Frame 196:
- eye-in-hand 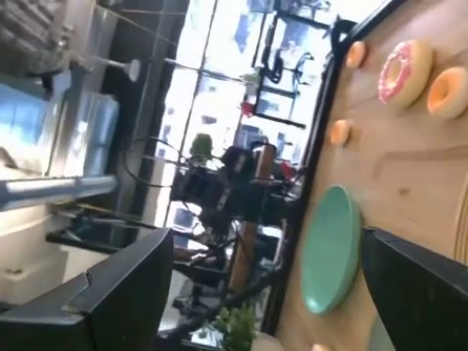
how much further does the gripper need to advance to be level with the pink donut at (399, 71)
347 mm.
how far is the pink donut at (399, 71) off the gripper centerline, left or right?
Right by 183 mm.
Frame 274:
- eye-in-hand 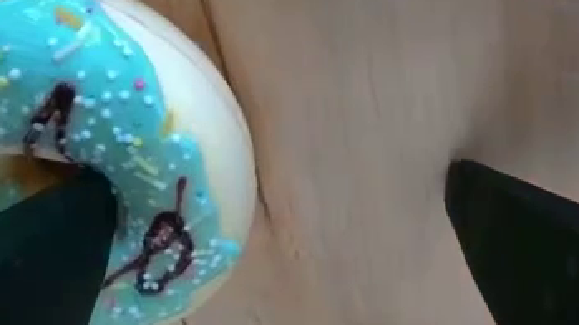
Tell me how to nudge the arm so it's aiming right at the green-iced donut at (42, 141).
Left by 43 mm; up by 19 mm.
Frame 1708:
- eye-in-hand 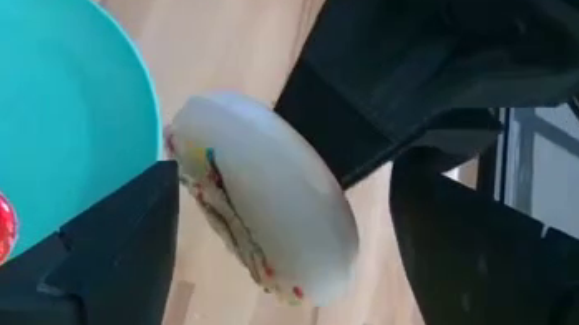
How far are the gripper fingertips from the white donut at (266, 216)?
11 mm.
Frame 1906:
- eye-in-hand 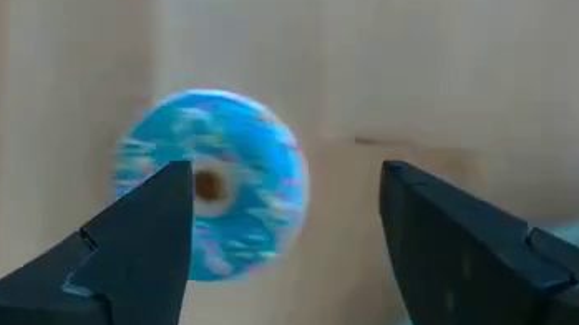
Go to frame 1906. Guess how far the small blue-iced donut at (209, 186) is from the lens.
133 mm.
